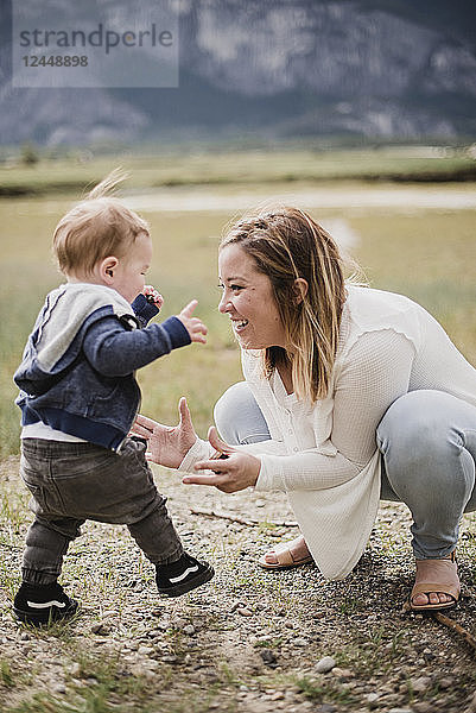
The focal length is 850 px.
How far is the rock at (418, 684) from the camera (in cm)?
145.7
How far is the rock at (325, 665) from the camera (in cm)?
152.8
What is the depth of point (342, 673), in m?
1.510
